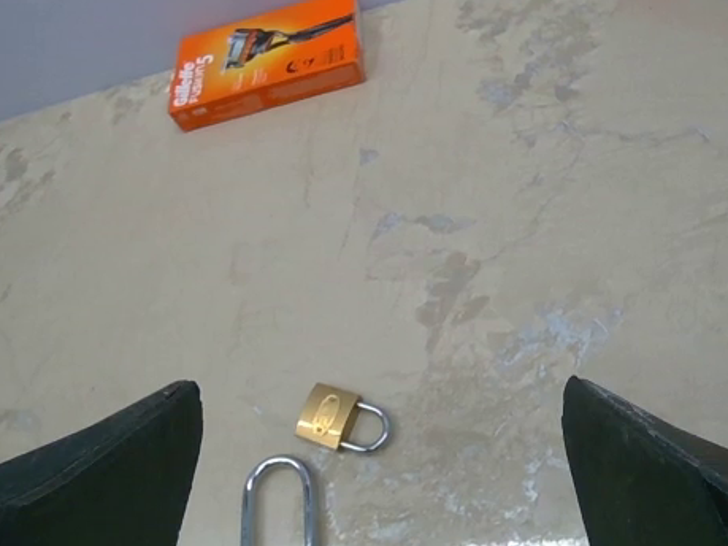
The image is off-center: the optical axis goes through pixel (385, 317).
Where is the smaller padlock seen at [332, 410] located with respect to the camera? Answer as x, y, z in centimetres, with axes x right, y down, z forward.
(-3.3, 5.7, 38.4)
